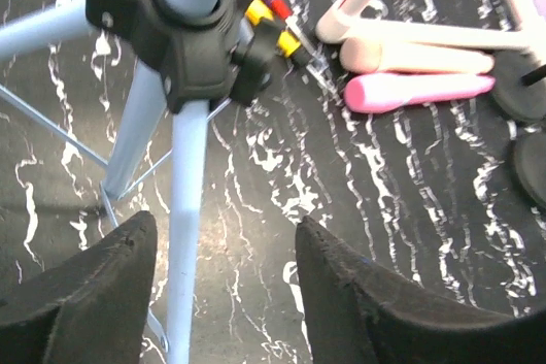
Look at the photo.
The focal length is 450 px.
Should someone behind the camera, looking the same way, grab the stand at [170, 6] with their left or right hand to avoid reaching across their body? left
Imagine arms parked at each side of the frame. Which arm, right or left, would need to stretch less to reach the stand at [170, 6]? left
Turn this picture through a half turn: is the beige microphone at [368, 55] then on the right or left of it? left
